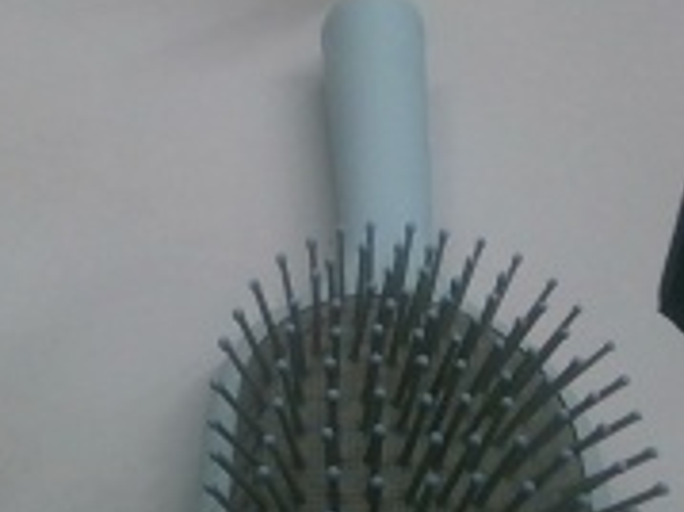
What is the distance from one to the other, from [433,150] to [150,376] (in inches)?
4.31

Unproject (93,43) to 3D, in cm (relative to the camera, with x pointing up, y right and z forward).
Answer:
(6.8, -8.0, 25.6)

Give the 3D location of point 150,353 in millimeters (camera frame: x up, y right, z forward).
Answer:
(-21, -42, 178)

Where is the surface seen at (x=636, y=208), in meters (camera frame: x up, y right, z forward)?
(0.013, 0.078, 0.237)

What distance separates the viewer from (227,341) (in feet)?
0.595

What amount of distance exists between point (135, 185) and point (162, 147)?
17mm

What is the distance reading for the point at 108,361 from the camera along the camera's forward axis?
0.174m

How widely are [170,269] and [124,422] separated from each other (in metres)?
0.043

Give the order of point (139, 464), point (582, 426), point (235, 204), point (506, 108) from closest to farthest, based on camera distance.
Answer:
point (139, 464), point (582, 426), point (235, 204), point (506, 108)

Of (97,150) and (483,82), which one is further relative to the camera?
(483,82)

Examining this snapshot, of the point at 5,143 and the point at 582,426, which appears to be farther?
the point at 5,143

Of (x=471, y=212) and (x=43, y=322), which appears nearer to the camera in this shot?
(x=43, y=322)

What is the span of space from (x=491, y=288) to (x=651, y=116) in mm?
99

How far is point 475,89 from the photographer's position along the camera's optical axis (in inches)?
10.45

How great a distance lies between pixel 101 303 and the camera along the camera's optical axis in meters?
0.184

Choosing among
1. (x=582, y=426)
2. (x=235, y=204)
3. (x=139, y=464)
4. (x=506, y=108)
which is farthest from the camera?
(x=506, y=108)

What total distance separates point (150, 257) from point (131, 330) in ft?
0.074

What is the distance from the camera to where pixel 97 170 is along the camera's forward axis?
8.47 inches

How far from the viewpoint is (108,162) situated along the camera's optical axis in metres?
0.217

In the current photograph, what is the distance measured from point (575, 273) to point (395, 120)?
0.190 feet

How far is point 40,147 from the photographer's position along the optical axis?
0.218 meters

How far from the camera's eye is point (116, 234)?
0.657 feet

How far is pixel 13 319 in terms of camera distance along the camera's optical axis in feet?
0.582
